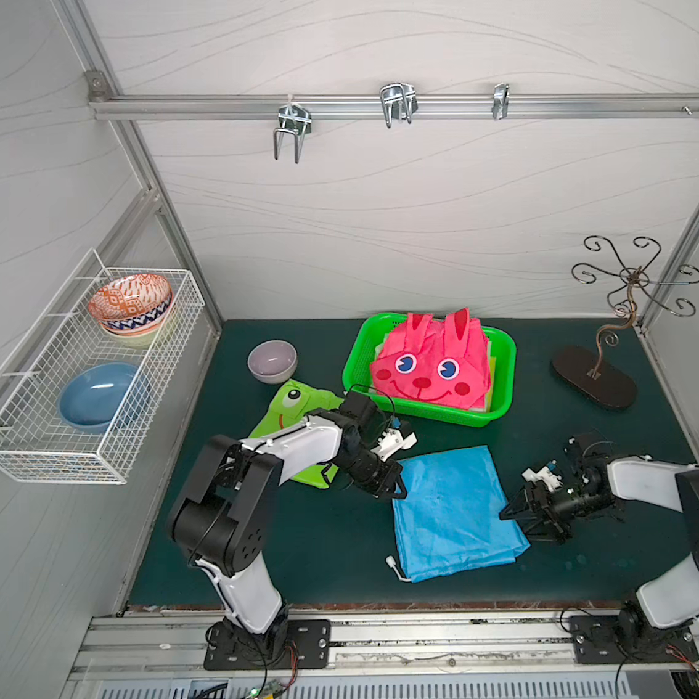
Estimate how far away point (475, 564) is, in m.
0.826
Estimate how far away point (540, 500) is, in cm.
79.1
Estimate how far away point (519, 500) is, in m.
0.838
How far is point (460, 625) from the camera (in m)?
0.779
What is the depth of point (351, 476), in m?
0.804
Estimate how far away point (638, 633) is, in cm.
67.1
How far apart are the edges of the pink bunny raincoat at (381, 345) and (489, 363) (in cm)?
25.9
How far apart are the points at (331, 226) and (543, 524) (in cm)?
78.5
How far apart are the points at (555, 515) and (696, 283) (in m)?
0.513
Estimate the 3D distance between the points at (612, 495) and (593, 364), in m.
0.450
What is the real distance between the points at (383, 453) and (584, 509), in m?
0.365
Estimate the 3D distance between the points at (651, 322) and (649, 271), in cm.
40.4
